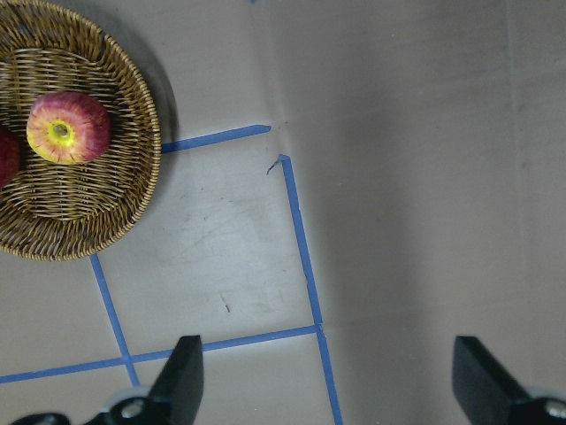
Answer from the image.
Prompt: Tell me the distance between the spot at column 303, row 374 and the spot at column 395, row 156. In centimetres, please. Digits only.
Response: 27.8

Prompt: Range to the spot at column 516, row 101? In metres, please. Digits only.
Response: 0.416

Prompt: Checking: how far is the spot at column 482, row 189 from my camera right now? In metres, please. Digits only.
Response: 0.436

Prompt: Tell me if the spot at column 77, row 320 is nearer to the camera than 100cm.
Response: yes

